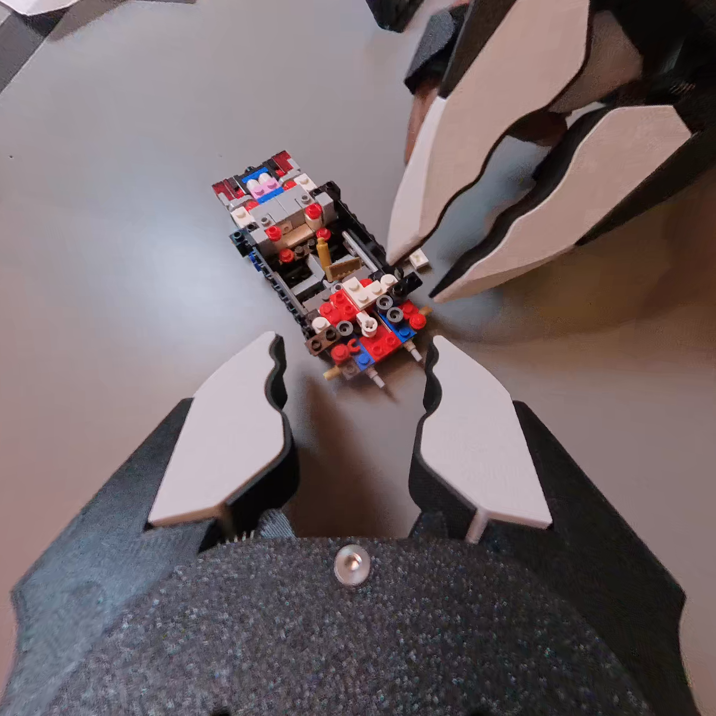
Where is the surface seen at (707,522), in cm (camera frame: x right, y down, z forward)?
(15.3, 7.2, 13.1)

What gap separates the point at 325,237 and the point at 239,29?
0.235 metres

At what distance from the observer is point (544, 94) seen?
92 millimetres

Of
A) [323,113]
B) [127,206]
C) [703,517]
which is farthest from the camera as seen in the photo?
[323,113]

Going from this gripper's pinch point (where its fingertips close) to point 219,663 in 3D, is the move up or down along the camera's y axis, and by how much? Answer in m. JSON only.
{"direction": "down", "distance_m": 0.049}

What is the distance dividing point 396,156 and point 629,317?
17.0cm

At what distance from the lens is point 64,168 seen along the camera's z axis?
0.203m

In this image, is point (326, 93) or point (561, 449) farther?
point (326, 93)

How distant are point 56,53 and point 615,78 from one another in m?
0.386

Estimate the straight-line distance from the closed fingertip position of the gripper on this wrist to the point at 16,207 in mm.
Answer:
240

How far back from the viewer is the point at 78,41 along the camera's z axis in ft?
0.802

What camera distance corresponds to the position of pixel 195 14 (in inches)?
9.98

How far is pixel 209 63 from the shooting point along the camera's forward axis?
234 millimetres

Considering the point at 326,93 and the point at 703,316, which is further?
the point at 326,93

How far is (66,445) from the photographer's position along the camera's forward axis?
147 mm

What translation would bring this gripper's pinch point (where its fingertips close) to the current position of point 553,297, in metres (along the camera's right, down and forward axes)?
(0.110, -0.024, 0.024)

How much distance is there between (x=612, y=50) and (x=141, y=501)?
187 millimetres

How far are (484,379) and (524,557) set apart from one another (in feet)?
0.178

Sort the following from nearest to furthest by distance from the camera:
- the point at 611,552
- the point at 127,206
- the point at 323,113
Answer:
the point at 611,552 < the point at 127,206 < the point at 323,113

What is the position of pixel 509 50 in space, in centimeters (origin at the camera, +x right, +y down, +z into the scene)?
(4.4, -9.0, 8.8)

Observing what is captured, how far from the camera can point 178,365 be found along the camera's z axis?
159 mm

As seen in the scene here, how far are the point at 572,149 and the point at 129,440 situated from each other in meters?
0.220

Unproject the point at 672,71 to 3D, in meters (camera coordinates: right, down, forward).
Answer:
(0.093, -0.085, 0.089)

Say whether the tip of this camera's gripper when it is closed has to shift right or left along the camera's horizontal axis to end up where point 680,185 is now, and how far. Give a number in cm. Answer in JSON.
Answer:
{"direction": "right", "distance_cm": 11.0}

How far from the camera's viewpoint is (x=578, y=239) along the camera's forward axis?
0.113m

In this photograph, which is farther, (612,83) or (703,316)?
(703,316)

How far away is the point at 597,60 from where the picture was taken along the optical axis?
0.102m
